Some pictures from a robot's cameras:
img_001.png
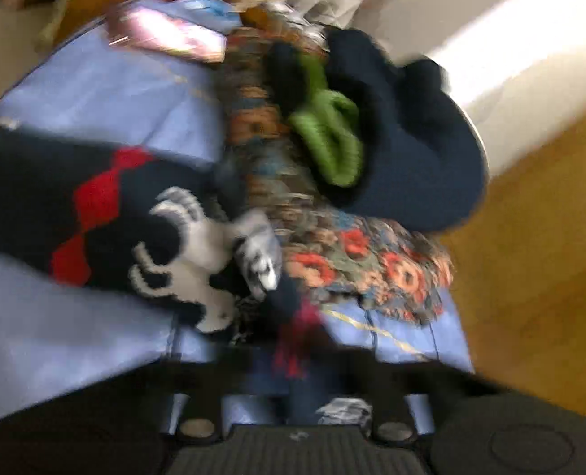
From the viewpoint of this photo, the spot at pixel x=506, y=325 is 15 in away.
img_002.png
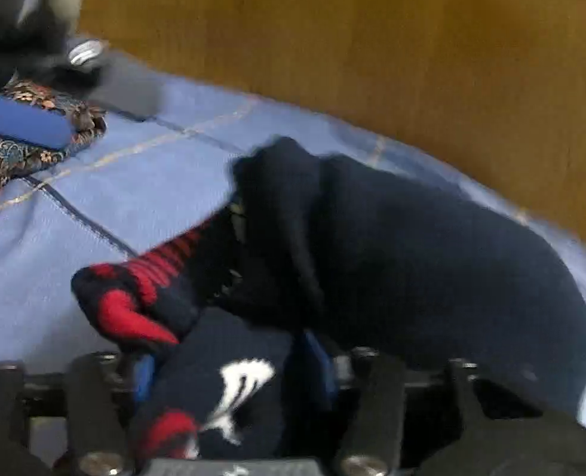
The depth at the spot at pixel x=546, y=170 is 13 in.
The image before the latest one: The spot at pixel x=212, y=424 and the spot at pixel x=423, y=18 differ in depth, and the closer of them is the spot at pixel x=212, y=424.
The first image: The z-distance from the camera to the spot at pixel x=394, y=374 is 3 in.
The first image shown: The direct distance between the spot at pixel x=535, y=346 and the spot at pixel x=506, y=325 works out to 2 in.
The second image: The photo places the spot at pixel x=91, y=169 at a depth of 9 in.
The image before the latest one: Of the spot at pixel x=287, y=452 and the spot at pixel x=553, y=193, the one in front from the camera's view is the spot at pixel x=287, y=452.
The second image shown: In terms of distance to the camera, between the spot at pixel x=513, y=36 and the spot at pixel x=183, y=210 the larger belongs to the spot at pixel x=513, y=36.
